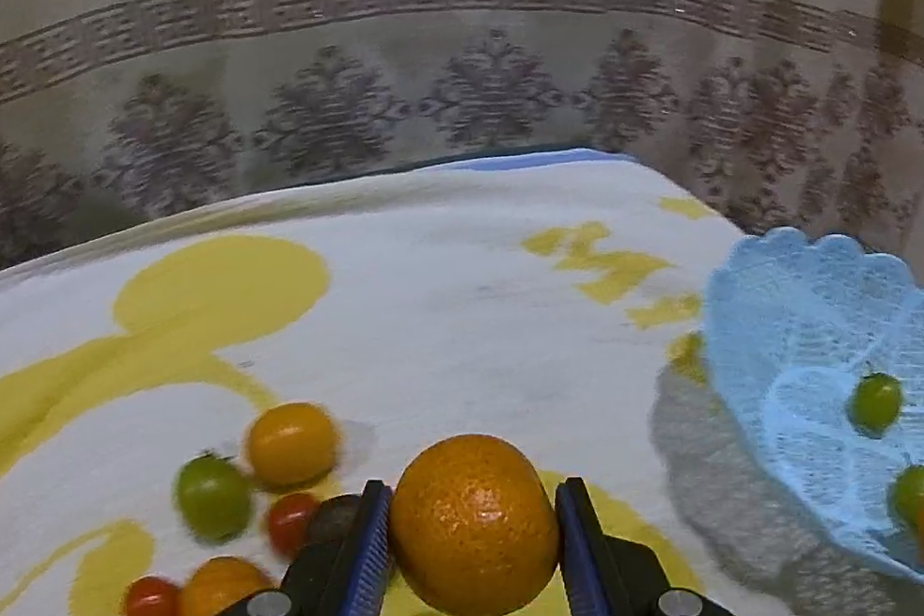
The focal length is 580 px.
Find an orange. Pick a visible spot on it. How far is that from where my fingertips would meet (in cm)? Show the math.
Where the fingertips would meet: pixel (471, 498), depth ≈ 13.1 cm
Orange: pixel (472, 514), depth ≈ 10.3 cm
Ahead = object depth - fingertip depth = 10.3 - 13.1 = -2.8 cm
Right of the fingertips ≈ 0.0 cm
Down from the fingertips ≈ -0.4 cm
Total distance = sqrt(ahead^2 + right^2 + down^2) = sqrt((-2.8)^2 + 0.0^2 + (-0.4)^2) = 2.8 cm
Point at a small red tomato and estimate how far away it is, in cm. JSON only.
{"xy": [289, 518], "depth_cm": 21.1}
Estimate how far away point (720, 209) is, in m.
0.577
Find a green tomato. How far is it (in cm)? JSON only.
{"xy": [211, 489], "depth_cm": 21.7}
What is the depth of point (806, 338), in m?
0.306
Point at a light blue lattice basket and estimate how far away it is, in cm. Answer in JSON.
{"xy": [801, 319], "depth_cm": 30.7}
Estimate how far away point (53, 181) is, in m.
0.384
